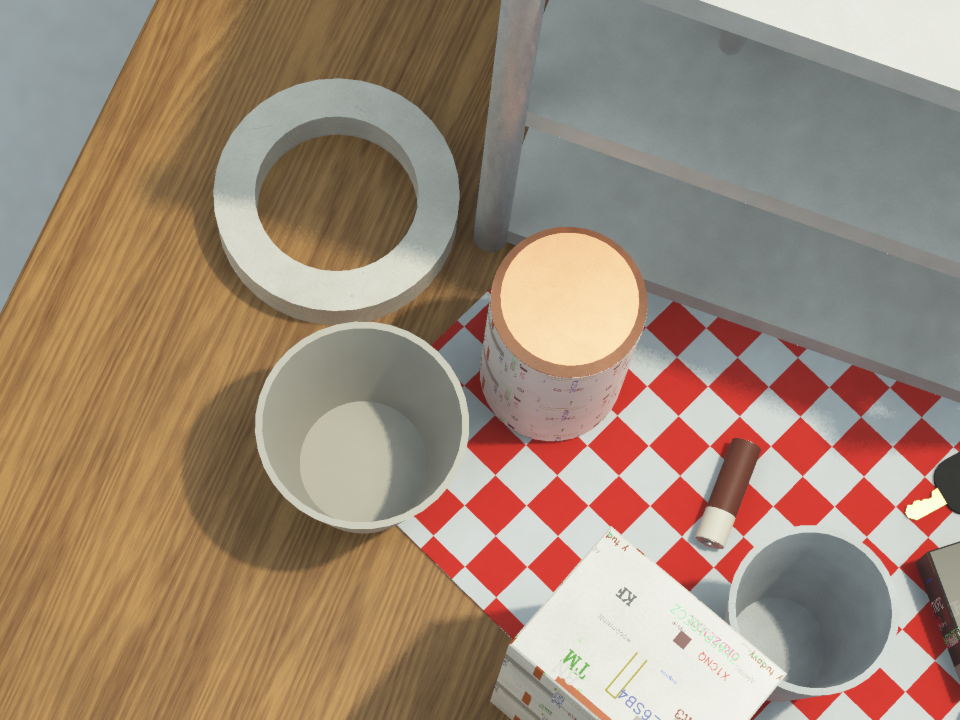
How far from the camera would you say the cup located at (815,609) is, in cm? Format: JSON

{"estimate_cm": 109.9}

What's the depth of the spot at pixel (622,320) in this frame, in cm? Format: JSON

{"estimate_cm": 101.6}

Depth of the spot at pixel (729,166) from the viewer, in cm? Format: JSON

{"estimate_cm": 98.6}

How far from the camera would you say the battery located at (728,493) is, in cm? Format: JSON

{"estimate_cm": 110.9}

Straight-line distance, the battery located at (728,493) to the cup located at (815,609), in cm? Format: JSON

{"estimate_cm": 6.5}

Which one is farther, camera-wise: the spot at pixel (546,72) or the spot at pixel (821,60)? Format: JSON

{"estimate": "spot at pixel (546,72)"}

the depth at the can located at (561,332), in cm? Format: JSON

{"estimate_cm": 101.4}

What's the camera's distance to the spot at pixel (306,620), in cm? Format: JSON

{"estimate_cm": 110.3}

